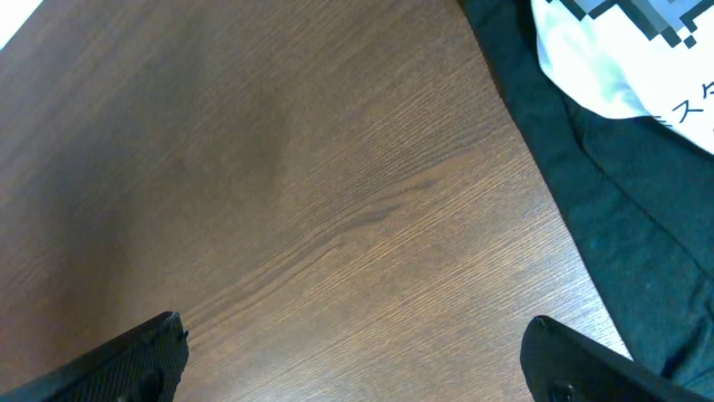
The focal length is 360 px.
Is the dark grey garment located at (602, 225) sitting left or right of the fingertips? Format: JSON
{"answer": "right"}
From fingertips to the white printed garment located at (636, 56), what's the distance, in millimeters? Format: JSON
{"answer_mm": 274}
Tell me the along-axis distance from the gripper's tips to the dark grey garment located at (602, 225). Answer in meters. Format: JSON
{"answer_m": 0.172}
